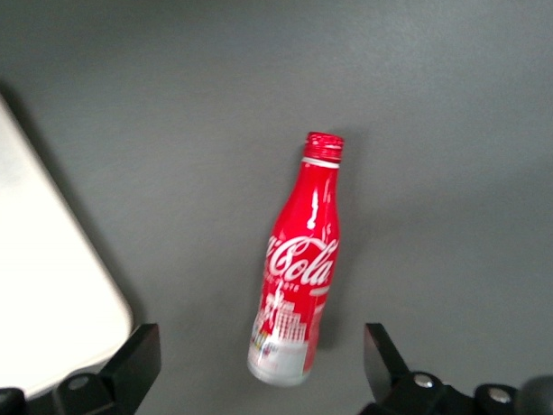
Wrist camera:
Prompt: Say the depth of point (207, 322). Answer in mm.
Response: 304 millimeters.

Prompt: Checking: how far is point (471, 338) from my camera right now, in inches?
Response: 11.4 inches.

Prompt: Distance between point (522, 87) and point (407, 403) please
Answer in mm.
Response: 271 millimeters.

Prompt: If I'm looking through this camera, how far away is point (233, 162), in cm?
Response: 28.3 centimeters.

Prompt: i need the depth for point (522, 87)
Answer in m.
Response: 0.259 meters.

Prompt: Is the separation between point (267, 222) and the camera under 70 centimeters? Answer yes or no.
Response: Yes.

